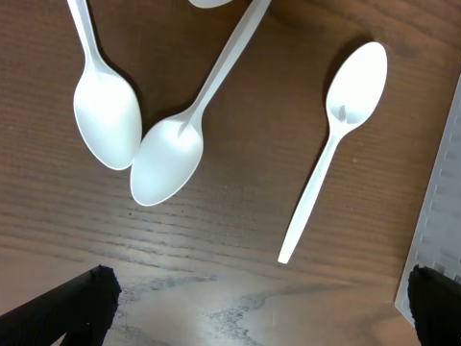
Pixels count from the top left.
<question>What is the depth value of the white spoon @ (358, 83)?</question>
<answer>218 mm</answer>
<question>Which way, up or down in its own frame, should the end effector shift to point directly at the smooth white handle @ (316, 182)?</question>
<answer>down</answer>
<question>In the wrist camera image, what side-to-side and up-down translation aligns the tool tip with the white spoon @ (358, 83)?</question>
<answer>70 mm right, then 33 mm up</answer>
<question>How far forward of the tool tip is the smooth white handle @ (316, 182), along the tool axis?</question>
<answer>134 mm</answer>
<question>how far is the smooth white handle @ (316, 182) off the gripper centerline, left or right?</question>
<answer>42 mm right</answer>
